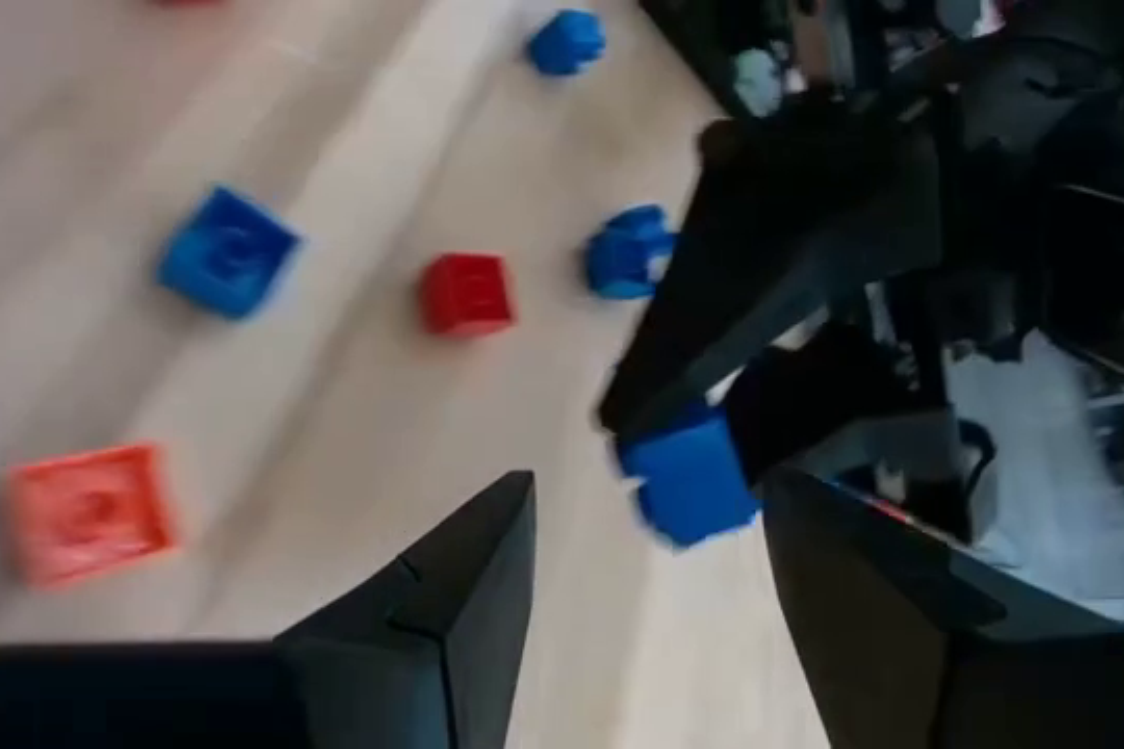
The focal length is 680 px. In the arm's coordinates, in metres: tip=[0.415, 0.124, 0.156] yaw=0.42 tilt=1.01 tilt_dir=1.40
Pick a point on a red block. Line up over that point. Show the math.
Red block: pixel (463, 288)
Spot straight below the gripper: (275, 586)
Error right in the picture ≈ 0.049 m
Error up in the picture ≈ 0.124 m
Picture right, in the arm's axes = (cos(yaw), sin(yaw)) = (cos(0.42), sin(0.42)) = (0.913, 0.408)
Picture up, in the arm's axes = (-sin(yaw), cos(yaw)) = (-0.408, 0.913)
Move = error right × picture right + error up × picture up = 0.049 × (0.913, 0.408) + 0.124 × (-0.408, 0.913) = (-0.006, 0.133) m
New position = tip + move = (0.415, 0.124) + (-0.006, 0.133) = (0.409, 0.257) m
Distance to move = √((-0.006)² + 0.133²) = 0.133 m
Already lined up (within 0.02 m)? 0.133 ≥ 0.02, so no
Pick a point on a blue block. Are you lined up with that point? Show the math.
Blue block: pixel (232, 246)
Spot straight below the gripper: (275, 586)
Error right in the picture ≈ -0.042 m
Error up in the picture ≈ 0.102 m
Picture right, in the arm's axes = (cos(yaw), sin(yaw)) = (cos(0.42), sin(0.42)) = (0.913, 0.408)
Picture up, in the arm's axes = (-sin(yaw), cos(yaw)) = (-0.408, 0.913)
Move = error right × picture right + error up × picture up = -0.042 × (0.913, 0.408) + 0.102 × (-0.408, 0.913) = (-0.080, 0.076) m
New position = tip + move = (0.415, 0.124) + (-0.080, 0.076) = (0.335, 0.200) m
Distance to move = √((-0.080)² + 0.076²) = 0.110 m
Lined up (within 0.02 m)? 0.110 ≥ 0.02, so no
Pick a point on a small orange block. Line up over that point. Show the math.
Small orange block: pixel (88, 512)
Spot straight below the gripper: (275, 586)
Error right in the picture ≈ -0.059 m
Error up in the picture ≈ 0.011 m
Picture right, in the arm's axes = (cos(yaw), sin(yaw)) = (cos(0.42), sin(0.42)) = (0.913, 0.408)
Picture up, in the arm's axes = (-sin(yaw), cos(yaw)) = (-0.408, 0.913)
Move = error right × picture right + error up × picture up = -0.059 × (0.913, 0.408) + 0.011 × (-0.408, 0.913) = (-0.058, -0.014) m
New position = tip + move = (0.415, 0.124) + (-0.058, -0.014) = (0.357, 0.110) m
Distance to move = √((-0.058)² + (-0.014)²) = 0.060 m
Already lined up (within 0.02 m)? 0.060 ≥ 0.02, so no
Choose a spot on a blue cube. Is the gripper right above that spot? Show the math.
Blue cube: pixel (694, 498)
Spot straight below the gripper: (275, 586)
Error right in the picture ≈ 0.040 m
Error up in the picture ≈ 0.009 m
Picture right, in the arm's axes = (cos(yaw), sin(yaw)) = (cos(0.42), sin(0.42)) = (0.913, 0.408)
Picture up, in the arm's axes = (-sin(yaw), cos(yaw)) = (-0.408, 0.913)
Move = error right × picture right + error up × picture up = 0.040 × (0.913, 0.408) + 0.009 × (-0.408, 0.913) = (0.033, 0.025) m
New position = tip + move = (0.415, 0.124) + (0.033, 0.025) = (0.448, 0.149) m
Distance to move = √(0.033² + 0.025²) = 0.041 m
Lined up (within 0.02 m)? 0.041 ≥ 0.02, so no
